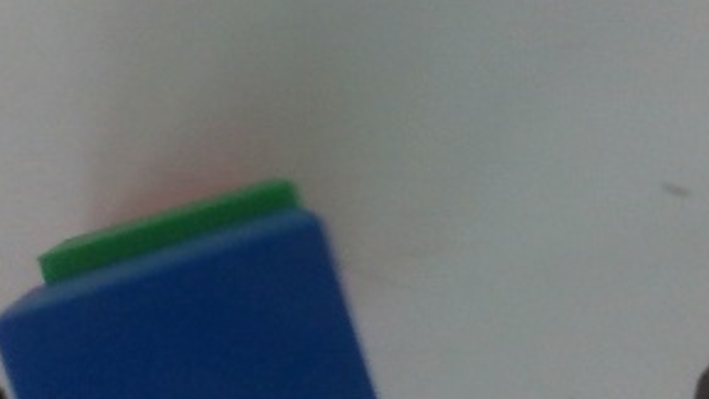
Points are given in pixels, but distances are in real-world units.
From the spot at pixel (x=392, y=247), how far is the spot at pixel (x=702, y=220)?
9.1 cm
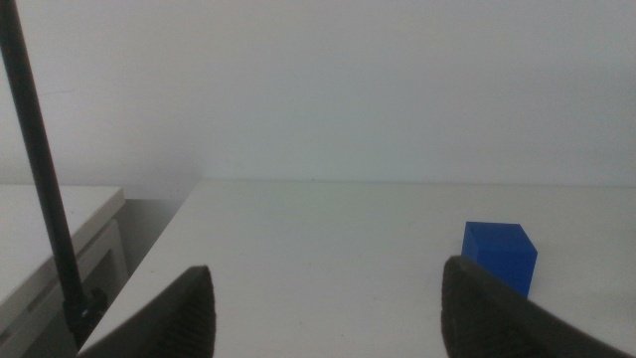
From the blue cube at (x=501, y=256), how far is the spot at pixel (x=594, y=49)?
35.0 cm
